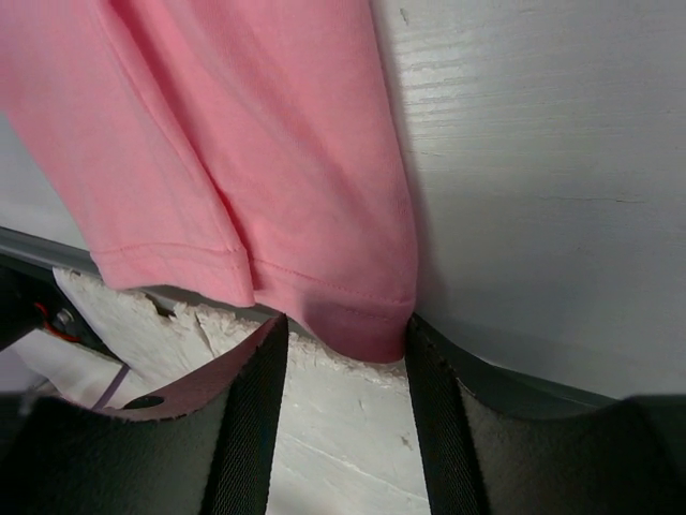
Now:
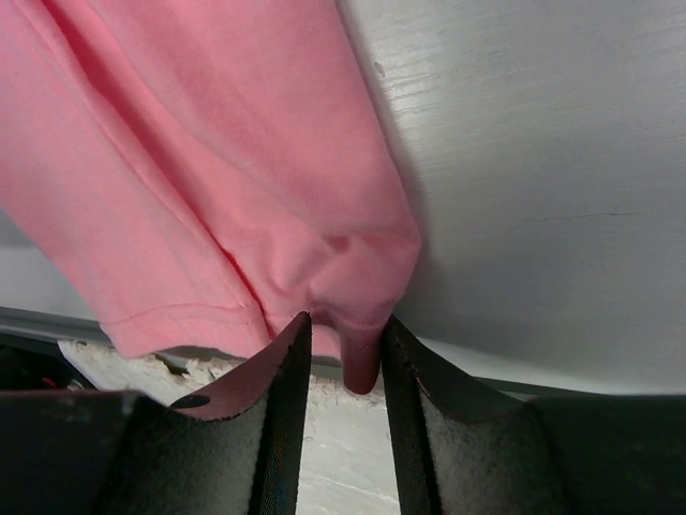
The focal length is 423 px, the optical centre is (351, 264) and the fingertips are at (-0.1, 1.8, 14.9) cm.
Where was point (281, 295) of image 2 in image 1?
[275, 246]
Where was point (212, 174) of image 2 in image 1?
[217, 114]
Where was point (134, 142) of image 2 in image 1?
[144, 67]
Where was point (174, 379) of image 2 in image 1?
[160, 319]
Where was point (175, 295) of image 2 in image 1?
[165, 233]
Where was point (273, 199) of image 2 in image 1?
[278, 148]
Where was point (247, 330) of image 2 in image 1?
[231, 275]
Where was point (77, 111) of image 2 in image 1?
[91, 26]
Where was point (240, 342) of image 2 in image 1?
[222, 287]
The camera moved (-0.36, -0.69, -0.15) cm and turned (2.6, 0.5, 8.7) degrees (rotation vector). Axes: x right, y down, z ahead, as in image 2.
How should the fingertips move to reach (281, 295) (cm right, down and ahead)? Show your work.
Match in image 1: (275, 246)
Lens distortion: small
Without the rotation = (275, 246) rotated by (-2.6, -0.5, -8.7) degrees = (271, 277)
Disparity in y = 277 − 295 = -18 px
Pixels from centre = 277 − 264 = 13 px
Depth = (focal length × move down − pixels from centre × move ahead) / disparity = (423 × (-0.69) − 13 × (-0.15)) / (-18) = (-291.87 − (-1.95)) / (-18) = -289.92 / (-18) = 16.1 cm
Right of the camera = (x − centre x) × depth / focal length = (281 − 351) × 16.1 / 423 = -2.7 cm
Down from the camera = (y − centre y) × depth / focal length = (295 − 264) × 16.1 / 423 = 1.2 cm
Offset = (right, down, depth) − fingertips = (-2.7, 1.2, 16.1) − (-0.1, 1.8, 14.9) = (-2.6, -0.6, 1.2) cm
Is that point where the fingertips would close? maybe
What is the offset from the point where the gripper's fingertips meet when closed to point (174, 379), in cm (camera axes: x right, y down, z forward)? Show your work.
Match in image 1: (160, 319)
Lens distortion: small
Without the rotation = (160, 319) rotated by (-2.6, -0.5, -8.7) degrees = (166, 368)
Disparity in y = 368 − 379 = -11 px
Pixels from centre = 368 − 264 = 104 px
Depth = (focal length × move down − pixels from centre × move ahead) / disparity = (423 × (-0.69) − 104 × (-0.15)) / (-11) = (-291.87 − (-15.6)) / (-11) = -276.27 / (-11) = 25.1 cm
Right of the camera = (x − centre x) × depth / focal length = (174 − 351) × 25.1 / 423 = -10.5 cm
Down from the camera = (y − centre y) × depth / focal length = (379 − 264) × 25.1 / 423 = 6.8 cm
Offset = (right, down, depth) − fingertips = (-10.5, 6.8, 25.1) − (-0.1, 1.8, 14.9) = (-10.4, 5.0, 10.2) cm
Is that point where the fingertips would close? no
